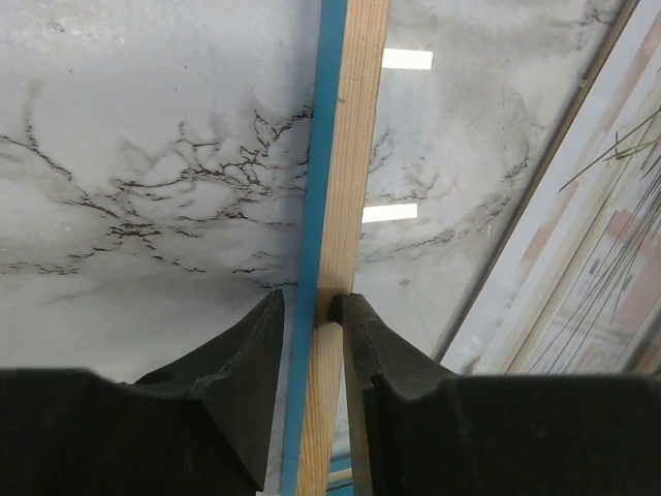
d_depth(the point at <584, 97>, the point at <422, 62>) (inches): 1.4
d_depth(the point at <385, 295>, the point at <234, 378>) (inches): 4.4
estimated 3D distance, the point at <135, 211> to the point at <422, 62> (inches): 4.6
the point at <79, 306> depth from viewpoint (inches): 5.4
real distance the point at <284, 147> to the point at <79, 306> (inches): 3.5
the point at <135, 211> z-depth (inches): 5.2
